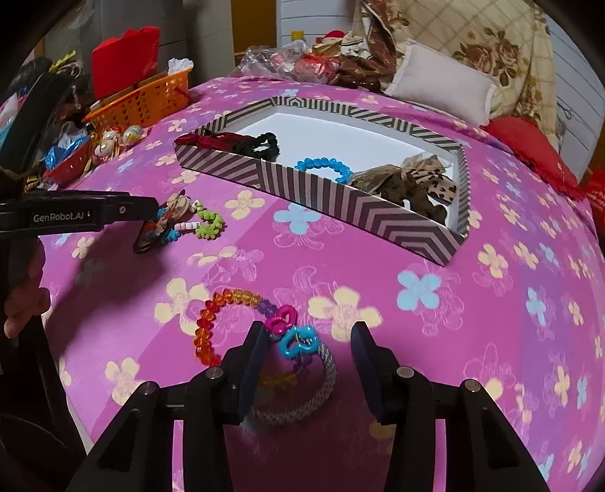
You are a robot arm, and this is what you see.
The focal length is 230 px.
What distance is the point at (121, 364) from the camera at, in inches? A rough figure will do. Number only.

5

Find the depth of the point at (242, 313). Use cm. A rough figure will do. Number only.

14

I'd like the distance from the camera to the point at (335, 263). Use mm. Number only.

167

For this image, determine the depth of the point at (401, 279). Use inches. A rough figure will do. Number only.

6

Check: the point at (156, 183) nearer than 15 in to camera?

yes

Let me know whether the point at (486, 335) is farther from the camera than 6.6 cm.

yes

